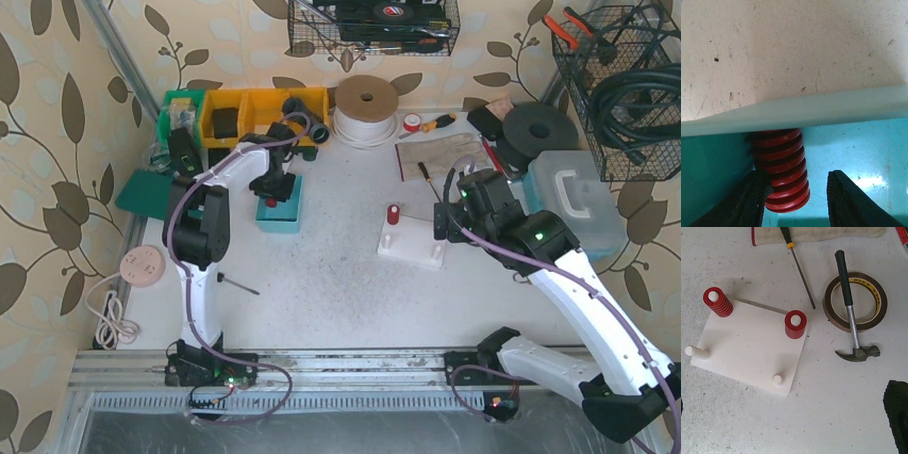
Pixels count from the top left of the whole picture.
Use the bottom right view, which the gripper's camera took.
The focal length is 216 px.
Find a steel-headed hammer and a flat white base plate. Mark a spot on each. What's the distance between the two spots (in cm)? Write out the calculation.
Steel-headed hammer: pixel (850, 310), depth ≈ 31.8 cm
Flat white base plate: pixel (751, 348), depth ≈ 33.5 cm
Difference in the image plane ≈ 16.0 cm
Depth difference = 33.5 − 31.8 = 1.7 cm
Straight-line distance = √(difference in the image plane² + depth difference²) = √(16.0² + 1.7²) = 16.1 cm
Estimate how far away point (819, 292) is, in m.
0.370
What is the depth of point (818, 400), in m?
0.322
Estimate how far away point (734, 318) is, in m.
0.350
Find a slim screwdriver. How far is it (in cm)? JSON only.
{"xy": [786, 231], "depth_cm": 37.4}
